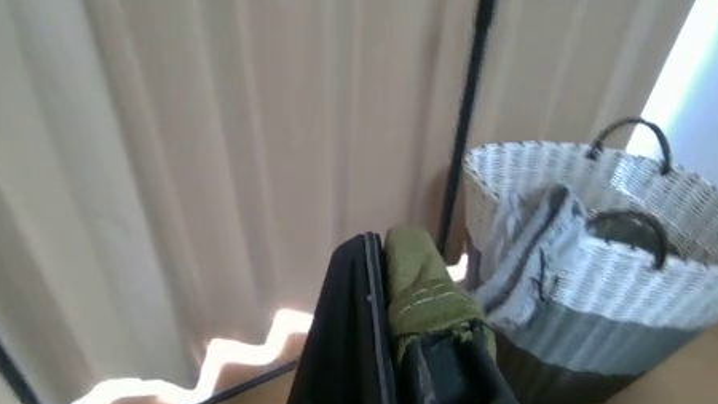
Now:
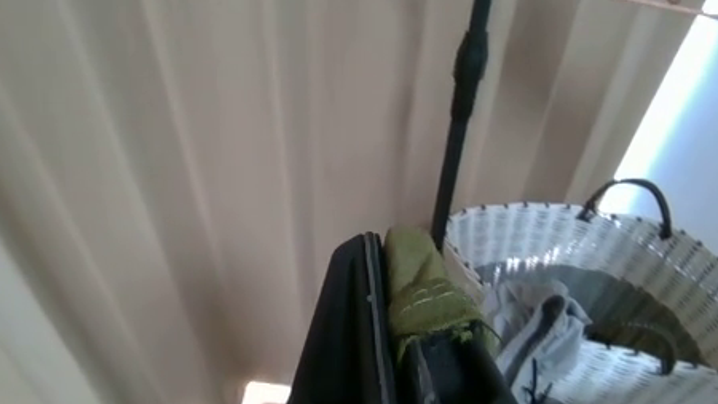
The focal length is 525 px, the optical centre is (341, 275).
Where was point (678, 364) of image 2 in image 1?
[670, 259]
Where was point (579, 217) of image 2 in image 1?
[587, 156]
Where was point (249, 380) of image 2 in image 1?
[281, 307]
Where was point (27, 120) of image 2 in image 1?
[130, 10]
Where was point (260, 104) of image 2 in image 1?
[314, 18]
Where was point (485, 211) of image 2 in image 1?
[502, 148]
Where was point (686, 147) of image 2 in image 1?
[693, 114]
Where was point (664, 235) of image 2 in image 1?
[664, 171]
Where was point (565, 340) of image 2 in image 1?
[569, 235]
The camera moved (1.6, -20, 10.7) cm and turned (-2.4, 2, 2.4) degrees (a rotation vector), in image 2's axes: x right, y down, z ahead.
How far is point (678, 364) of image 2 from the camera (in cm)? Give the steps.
In image 1: (670, 259)
Lens distortion: small
Corrected for the turn = (670, 259) rotated by (2.4, -2, -2.4) degrees = (644, 224)
Disparity in y = 224 − 364 = -140 px
Pixels from centre = 224 − 275 = -51 px
Depth = (focal length × move down − pixels from centre × move ahead) / disparity = (525 × (-20) − (-51) × 10.7) / (-140) = (-10500 − (-545.7)) / (-140) = -9954.3 / (-140) = 71.1 cm
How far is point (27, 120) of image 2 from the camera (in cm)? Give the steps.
In image 1: (130, 10)
Lens distortion: small
Corrected for the turn = (130, 10) rotated by (2.4, -2, -2.4) degrees = (92, -13)
Disparity in y = -13 − 120 = -133 px
Pixels from centre = -13 − 275 = -288 px
Depth = (focal length × move down − pixels from centre × move ahead) / disparity = (525 × (-20) − (-288) × 10.7) / (-133) = (-10500 − (-3081.6)) / (-133) = -7418.4 / (-133) = 55.8 cm
